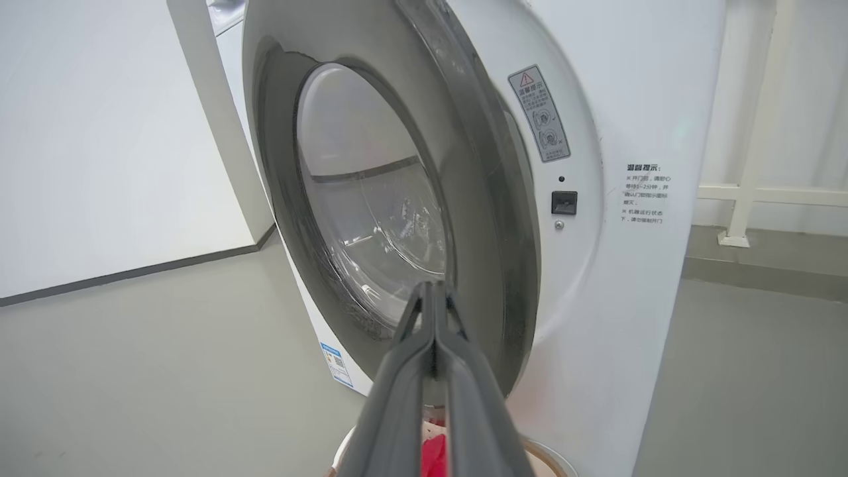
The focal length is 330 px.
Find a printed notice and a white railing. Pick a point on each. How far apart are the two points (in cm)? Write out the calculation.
Printed notice: pixel (528, 83), depth ≈ 28.2 cm
White railing: pixel (743, 193), depth ≈ 90.8 cm
Gap in the image plane ≈ 83.9 cm
Depth gap = 90.8 − 28.2 = 62.6 cm
Total distance = √(gap in the image plane² + depth gap²) = √(83.9² + 62.6²) = 104.7 cm
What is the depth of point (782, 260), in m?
0.858
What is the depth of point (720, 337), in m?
0.752
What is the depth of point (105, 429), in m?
0.801
